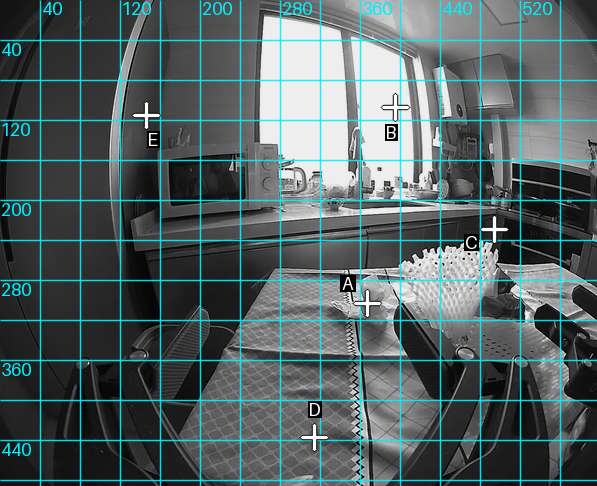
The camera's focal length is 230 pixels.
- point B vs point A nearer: Point A.
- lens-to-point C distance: 132 centimeters.
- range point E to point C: 222 centimeters.
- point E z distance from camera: 62 centimeters.
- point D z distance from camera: 14 centimeters.
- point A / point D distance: 20 centimeters.
